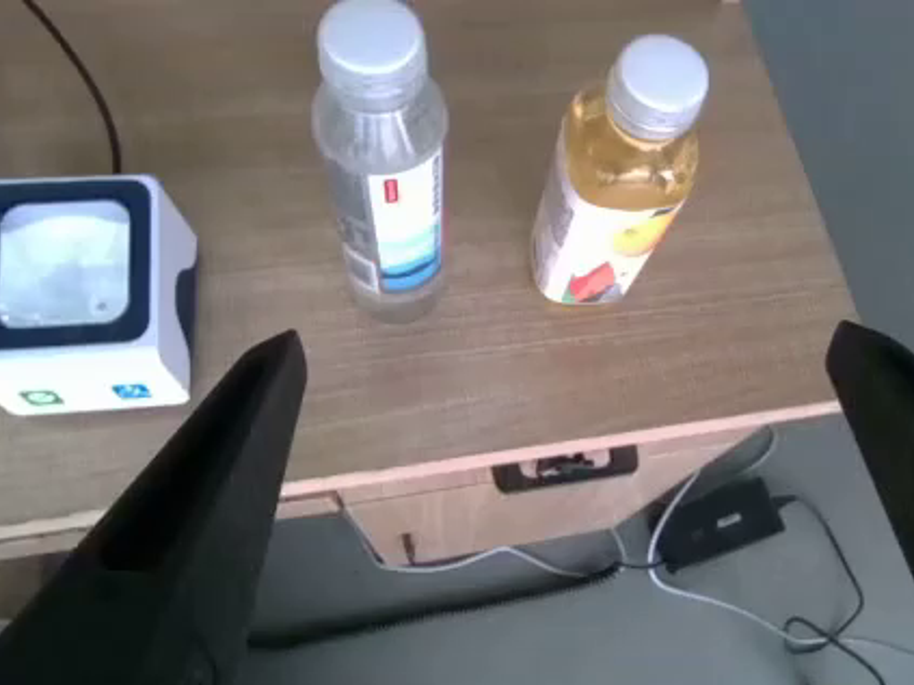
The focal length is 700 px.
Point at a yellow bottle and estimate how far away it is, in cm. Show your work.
Position in the image: (616, 176)
Endpoints: (555, 153), (692, 190)
Size in the image = √((692 − 555)² + (190 − 153)²) = 142 px
Physical size ≈ 6.6 cm
Distance = focal length × physical size / size in the image = 700 × 6.6 / 142 = 32.5 cm
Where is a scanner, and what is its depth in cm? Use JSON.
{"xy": [63, 292], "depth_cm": 35.8}
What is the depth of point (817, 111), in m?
1.548
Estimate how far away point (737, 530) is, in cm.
113.2
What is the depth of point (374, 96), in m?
0.263
